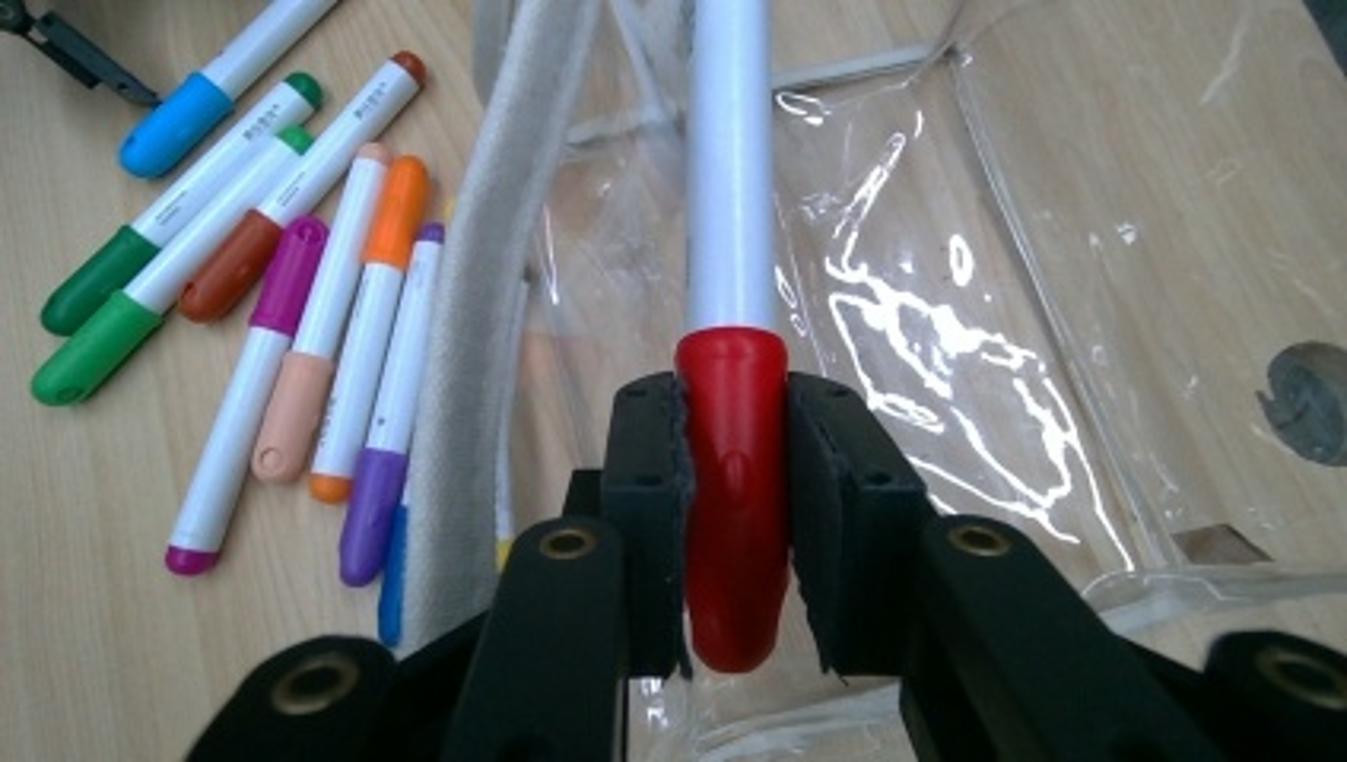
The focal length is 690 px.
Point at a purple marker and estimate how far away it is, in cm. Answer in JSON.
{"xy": [220, 468], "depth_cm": 24.1}
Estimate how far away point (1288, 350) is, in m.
0.279
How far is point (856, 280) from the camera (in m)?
0.278
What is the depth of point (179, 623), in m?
0.242
